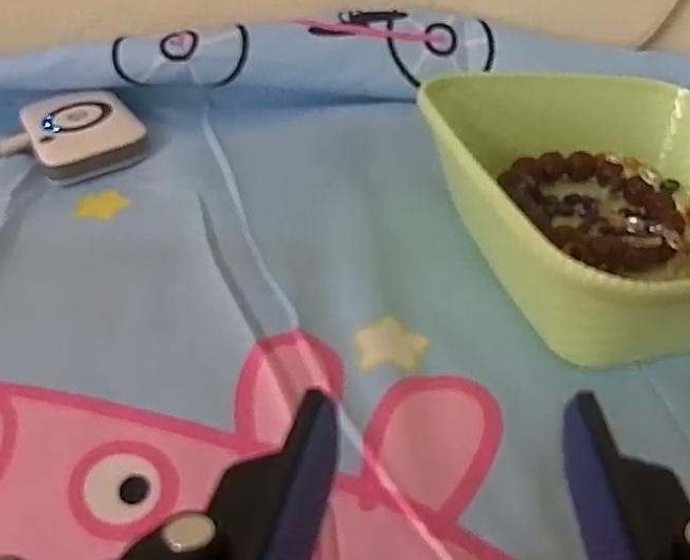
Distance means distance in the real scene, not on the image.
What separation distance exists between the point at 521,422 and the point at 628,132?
205 mm

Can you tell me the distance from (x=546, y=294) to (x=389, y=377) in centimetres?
6.0

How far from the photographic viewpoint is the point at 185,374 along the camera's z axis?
21.6cm

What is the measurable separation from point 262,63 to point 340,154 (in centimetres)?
7.9

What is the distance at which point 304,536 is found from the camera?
93 millimetres

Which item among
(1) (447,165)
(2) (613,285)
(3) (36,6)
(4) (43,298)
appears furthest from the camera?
(3) (36,6)

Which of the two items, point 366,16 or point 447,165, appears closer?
point 447,165

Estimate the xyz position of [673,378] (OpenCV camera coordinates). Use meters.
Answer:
(0.121, 0.038, 0.217)

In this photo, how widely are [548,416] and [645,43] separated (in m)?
0.34

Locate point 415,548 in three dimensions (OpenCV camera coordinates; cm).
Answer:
(1.8, 7.5, 16.8)

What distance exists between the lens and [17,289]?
244mm

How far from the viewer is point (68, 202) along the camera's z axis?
293 millimetres

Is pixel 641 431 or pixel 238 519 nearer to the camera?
pixel 238 519

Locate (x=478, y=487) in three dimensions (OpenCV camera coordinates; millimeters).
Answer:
(39, 62, 184)

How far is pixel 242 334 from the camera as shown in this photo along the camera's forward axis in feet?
0.76

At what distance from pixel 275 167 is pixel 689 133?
22.5 centimetres

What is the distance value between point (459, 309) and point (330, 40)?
19.6cm

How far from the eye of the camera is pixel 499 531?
0.564 feet

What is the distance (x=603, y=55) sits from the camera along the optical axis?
39.1 centimetres

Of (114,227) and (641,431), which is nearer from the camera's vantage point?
(641,431)

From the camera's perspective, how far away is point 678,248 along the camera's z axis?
26.3cm

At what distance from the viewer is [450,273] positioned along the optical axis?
26.3cm

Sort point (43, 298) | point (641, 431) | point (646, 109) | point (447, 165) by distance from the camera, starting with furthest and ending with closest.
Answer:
point (646, 109) > point (447, 165) > point (43, 298) > point (641, 431)
